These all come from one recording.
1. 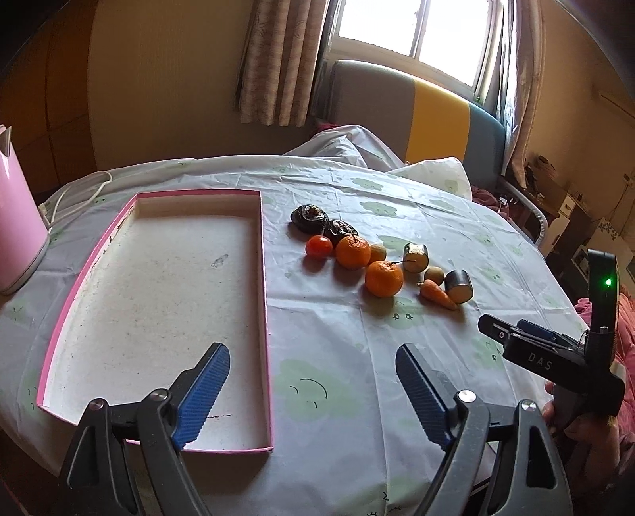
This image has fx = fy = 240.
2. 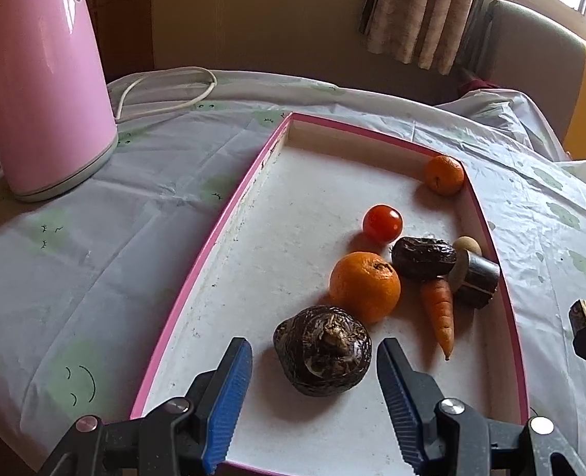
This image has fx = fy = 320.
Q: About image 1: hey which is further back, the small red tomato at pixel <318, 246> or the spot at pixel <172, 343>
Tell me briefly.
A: I'd go with the small red tomato at pixel <318, 246>.
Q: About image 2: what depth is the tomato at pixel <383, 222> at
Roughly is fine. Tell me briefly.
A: 215 millimetres.
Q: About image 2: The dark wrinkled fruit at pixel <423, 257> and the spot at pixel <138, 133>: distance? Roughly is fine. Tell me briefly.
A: 333 millimetres
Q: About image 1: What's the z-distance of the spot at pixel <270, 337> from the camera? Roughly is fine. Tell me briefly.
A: Somewhere near 196 millimetres.
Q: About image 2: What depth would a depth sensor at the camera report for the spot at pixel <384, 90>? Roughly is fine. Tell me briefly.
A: Its depth is about 1143 millimetres.
